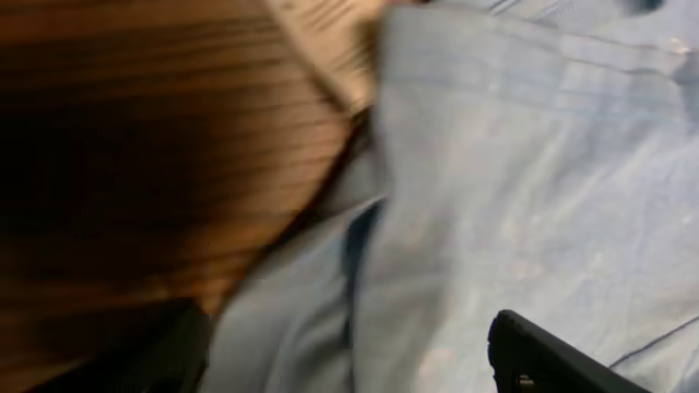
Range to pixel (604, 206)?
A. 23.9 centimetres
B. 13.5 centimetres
B
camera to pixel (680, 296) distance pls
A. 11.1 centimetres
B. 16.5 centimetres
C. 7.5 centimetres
B
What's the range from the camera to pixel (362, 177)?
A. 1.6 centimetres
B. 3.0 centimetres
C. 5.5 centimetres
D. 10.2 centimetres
D
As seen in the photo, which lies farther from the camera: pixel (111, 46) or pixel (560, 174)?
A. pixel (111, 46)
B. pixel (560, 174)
B
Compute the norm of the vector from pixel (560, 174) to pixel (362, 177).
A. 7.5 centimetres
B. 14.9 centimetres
A
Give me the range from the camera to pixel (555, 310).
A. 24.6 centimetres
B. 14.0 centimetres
B
